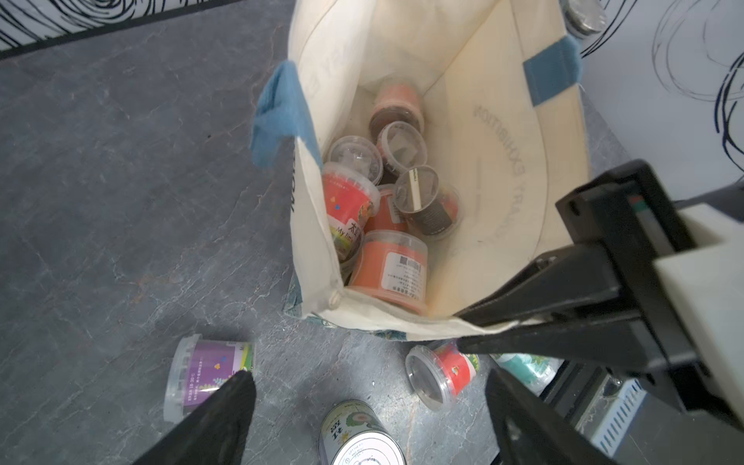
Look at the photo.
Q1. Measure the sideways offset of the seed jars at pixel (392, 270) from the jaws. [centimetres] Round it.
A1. The TCP must translate sideways to align with the seed jars at pixel (392, 270), by 2 centimetres to the right.

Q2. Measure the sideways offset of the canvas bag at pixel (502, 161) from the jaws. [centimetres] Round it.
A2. The TCP must translate sideways to align with the canvas bag at pixel (502, 161), by 13 centimetres to the right.

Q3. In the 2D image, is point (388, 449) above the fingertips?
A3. No.

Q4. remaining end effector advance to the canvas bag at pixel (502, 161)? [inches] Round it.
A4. The remaining forward travel before the fingers are even with the canvas bag at pixel (502, 161) is 7 inches.

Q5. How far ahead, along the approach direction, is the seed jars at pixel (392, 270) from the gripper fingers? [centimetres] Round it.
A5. Looking down the gripper's axis, the fingertips are behind the seed jars at pixel (392, 270) by 12 centimetres.

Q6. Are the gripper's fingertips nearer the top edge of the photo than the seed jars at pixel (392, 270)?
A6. No.

